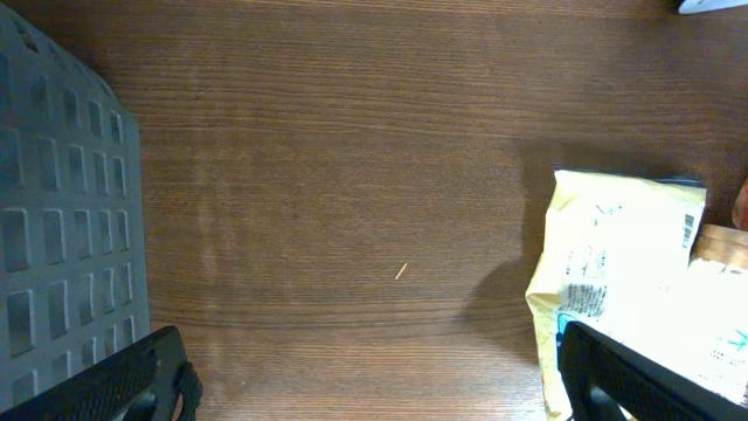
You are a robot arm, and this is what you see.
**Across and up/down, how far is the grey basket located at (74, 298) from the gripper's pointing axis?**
17.4 cm to the left; 6.8 cm down

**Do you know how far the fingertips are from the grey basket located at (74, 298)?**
Roughly 21.2 cm

